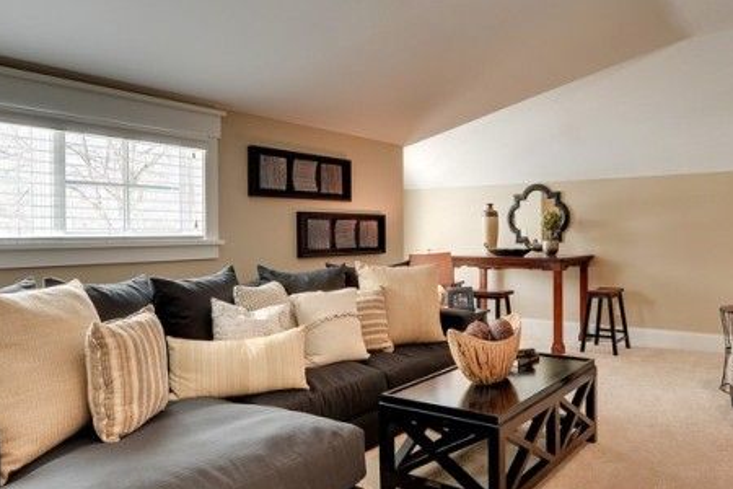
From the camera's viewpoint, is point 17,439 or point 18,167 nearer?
point 17,439

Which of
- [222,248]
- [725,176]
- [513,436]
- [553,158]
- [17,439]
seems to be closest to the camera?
[17,439]

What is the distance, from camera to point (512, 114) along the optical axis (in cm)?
527

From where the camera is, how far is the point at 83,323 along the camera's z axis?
2163mm

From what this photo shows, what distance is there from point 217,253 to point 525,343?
333 cm

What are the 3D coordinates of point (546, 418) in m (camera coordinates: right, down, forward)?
(0.80, 0.77, 2.53)

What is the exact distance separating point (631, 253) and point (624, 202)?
1.56 ft

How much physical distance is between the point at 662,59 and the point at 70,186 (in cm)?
392

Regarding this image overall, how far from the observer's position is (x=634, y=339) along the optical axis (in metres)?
5.21

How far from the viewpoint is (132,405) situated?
2.05 meters

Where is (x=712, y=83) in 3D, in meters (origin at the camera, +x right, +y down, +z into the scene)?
(2.62, -1.22, 4.16)

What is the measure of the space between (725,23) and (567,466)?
303cm

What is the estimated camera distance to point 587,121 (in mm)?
4985

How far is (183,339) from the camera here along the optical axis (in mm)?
2620

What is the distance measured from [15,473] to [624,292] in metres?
4.84

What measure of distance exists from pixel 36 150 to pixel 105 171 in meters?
0.32

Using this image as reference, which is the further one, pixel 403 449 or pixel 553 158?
pixel 553 158

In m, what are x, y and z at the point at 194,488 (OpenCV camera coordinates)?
(-0.43, 0.63, 1.62)

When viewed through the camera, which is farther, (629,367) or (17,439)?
(629,367)

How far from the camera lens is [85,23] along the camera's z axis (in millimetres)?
2640

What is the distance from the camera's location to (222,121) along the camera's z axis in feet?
12.3

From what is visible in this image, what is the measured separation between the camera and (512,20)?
10.5 ft

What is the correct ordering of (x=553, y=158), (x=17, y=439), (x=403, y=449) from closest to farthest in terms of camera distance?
(x=17, y=439) < (x=403, y=449) < (x=553, y=158)
